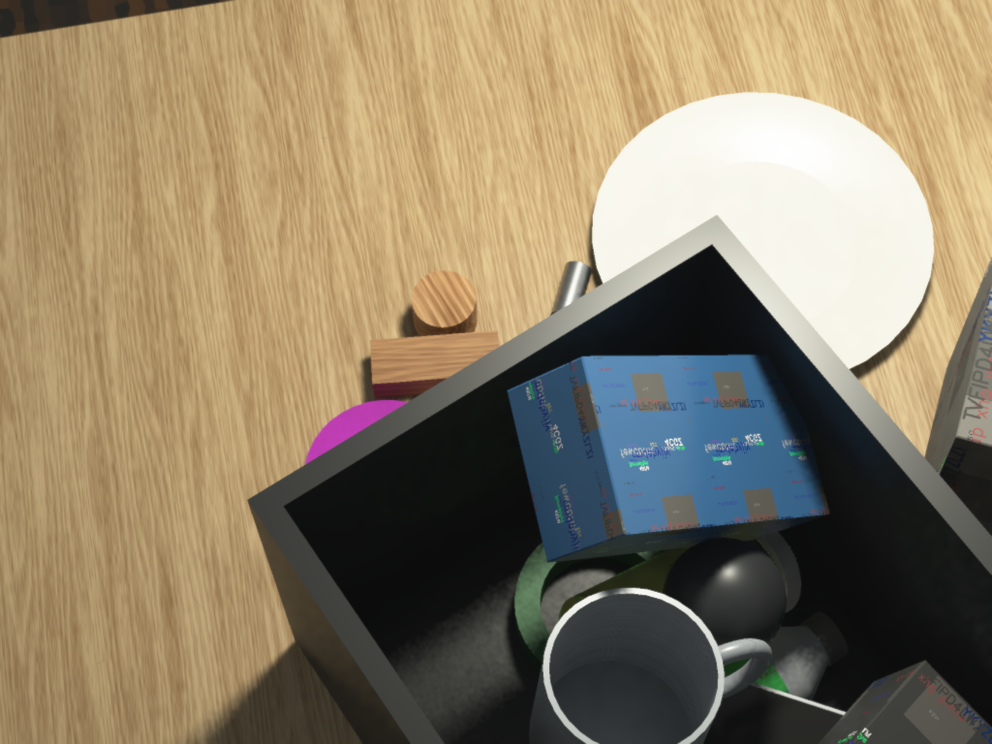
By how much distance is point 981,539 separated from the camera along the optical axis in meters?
0.99

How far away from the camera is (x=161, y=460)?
126.4 cm

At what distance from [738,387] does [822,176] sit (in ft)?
1.07

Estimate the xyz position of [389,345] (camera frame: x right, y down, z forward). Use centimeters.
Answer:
(-6.9, -1.7, 127.5)

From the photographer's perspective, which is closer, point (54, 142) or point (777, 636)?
point (777, 636)

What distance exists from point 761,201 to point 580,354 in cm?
30.4

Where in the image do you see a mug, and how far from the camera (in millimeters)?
(635, 672), 1064 millimeters

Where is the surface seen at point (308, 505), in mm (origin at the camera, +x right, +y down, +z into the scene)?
(-98, 69, 1027)

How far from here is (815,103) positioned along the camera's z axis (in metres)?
1.36

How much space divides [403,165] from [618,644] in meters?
0.45

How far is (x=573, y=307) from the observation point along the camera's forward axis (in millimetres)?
1058

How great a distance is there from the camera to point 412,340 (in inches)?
50.25

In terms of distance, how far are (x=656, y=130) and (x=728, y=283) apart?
0.29m

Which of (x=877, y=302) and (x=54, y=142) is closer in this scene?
(x=877, y=302)

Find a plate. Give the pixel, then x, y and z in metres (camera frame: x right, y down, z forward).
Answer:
(782, 207), at (0.194, -0.111, 1.335)

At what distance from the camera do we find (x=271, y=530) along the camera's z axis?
1.00 m

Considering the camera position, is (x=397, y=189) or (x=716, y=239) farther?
(x=397, y=189)

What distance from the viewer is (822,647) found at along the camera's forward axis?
1.16 m

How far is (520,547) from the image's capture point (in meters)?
1.23
